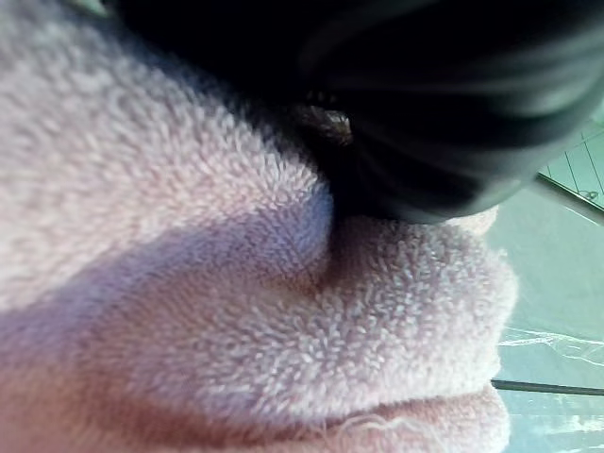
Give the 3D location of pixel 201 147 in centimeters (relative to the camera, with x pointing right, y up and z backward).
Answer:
(-2.3, 1.8, -6.0)

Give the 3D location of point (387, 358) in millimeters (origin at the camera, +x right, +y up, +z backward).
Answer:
(17, -27, -62)

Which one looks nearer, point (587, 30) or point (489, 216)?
point (587, 30)

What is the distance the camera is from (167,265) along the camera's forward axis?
64mm

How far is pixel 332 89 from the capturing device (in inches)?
2.56

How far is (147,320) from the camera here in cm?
6.2

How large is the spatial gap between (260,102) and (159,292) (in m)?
0.05

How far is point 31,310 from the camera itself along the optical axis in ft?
0.18

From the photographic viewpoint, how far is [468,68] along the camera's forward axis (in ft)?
0.18

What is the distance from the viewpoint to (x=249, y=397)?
0.203 feet

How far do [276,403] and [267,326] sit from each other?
0.02 m

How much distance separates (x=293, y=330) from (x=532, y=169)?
0.07 m

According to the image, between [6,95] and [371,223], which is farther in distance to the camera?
[371,223]

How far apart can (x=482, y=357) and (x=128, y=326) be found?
79 millimetres

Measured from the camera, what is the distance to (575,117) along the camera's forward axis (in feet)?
0.20

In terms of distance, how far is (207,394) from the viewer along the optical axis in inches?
2.42

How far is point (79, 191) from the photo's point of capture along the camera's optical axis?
0.05 meters

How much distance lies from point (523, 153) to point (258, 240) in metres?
0.06

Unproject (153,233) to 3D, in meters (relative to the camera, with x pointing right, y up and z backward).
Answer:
(-0.033, 0.000, -0.061)
